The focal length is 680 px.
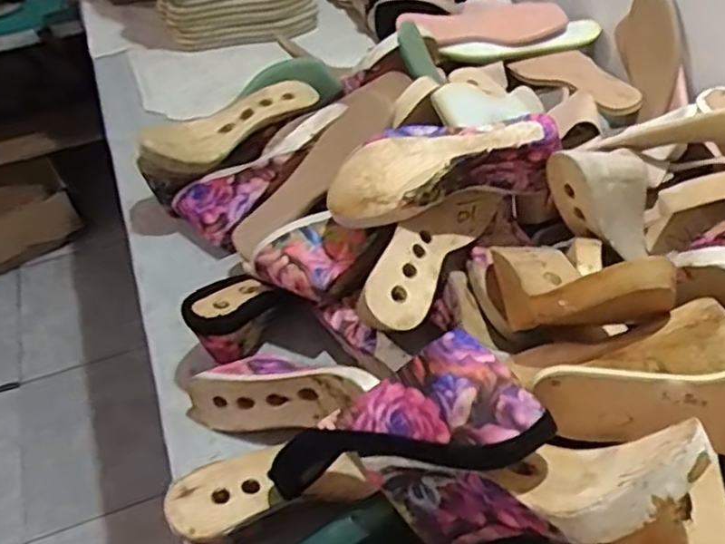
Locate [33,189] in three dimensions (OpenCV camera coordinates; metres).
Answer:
(-0.912, -0.231, 1.953)

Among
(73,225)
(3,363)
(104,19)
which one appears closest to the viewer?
(104,19)

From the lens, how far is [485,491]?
440mm

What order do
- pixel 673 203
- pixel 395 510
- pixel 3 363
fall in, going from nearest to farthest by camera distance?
pixel 395 510, pixel 673 203, pixel 3 363

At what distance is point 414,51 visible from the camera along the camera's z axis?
858mm

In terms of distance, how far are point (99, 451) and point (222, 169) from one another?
96.3 cm

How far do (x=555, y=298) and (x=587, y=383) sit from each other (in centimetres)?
6.6

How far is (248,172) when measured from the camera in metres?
0.80

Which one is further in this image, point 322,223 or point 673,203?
point 322,223

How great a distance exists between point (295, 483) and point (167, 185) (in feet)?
1.40

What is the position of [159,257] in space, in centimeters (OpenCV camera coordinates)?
(-24.9, -1.7, 85.3)

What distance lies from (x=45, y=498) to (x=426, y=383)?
51.88 inches

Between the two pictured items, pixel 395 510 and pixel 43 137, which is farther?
pixel 43 137

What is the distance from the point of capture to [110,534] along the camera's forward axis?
1.37 metres

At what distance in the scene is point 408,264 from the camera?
0.62 m

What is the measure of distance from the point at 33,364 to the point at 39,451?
0.23 metres

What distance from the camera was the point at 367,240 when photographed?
701mm

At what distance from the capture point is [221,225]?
0.83m

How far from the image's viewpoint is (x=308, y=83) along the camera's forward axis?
90.8 centimetres

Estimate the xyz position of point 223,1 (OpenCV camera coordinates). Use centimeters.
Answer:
(-22.5, -44.0, 112.3)

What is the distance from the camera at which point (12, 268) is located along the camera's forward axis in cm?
184.8

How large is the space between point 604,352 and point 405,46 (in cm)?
51.3
